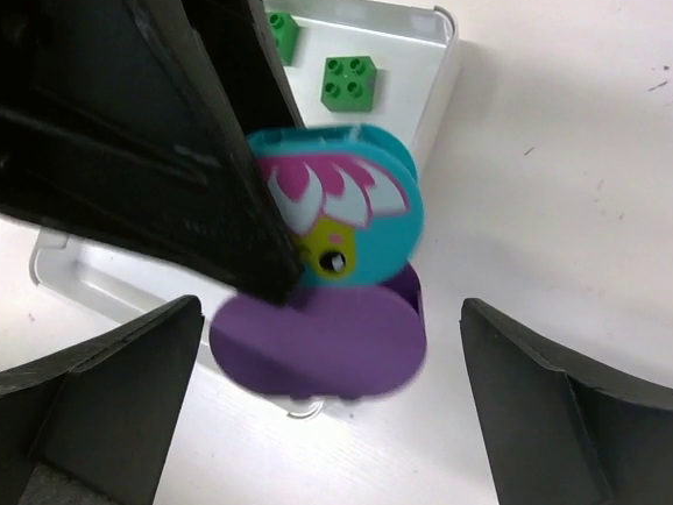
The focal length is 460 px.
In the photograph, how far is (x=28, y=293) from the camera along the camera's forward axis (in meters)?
0.421

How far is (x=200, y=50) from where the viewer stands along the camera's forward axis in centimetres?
9.8

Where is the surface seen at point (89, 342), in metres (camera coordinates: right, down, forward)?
(-0.056, 0.020, 0.103)

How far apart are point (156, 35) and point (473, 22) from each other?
0.901 feet

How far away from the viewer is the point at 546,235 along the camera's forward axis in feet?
0.911

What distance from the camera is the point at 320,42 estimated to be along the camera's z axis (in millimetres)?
337

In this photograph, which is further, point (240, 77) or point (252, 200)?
point (240, 77)

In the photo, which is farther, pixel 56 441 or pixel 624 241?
pixel 624 241

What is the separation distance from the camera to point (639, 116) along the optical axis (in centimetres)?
26.5

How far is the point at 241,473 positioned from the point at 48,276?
0.720ft

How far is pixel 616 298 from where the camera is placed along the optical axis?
262 mm

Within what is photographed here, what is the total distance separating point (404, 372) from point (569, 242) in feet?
0.633

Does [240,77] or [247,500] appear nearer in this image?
[240,77]

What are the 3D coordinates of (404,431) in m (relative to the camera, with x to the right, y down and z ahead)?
(0.045, 0.117, 0.298)

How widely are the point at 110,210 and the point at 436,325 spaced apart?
0.228 m

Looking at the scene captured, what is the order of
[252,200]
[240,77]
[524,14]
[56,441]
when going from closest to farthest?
[56,441] < [252,200] < [240,77] < [524,14]

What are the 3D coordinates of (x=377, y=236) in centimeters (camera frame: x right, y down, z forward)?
(1.0, -0.4, 11.2)

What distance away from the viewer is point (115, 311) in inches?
14.19

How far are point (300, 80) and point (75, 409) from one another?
0.987 feet

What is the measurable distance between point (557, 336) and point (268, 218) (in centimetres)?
22.8

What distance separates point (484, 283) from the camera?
0.288m

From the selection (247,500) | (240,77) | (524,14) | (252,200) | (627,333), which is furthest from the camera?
(247,500)

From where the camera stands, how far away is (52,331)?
1.335 ft
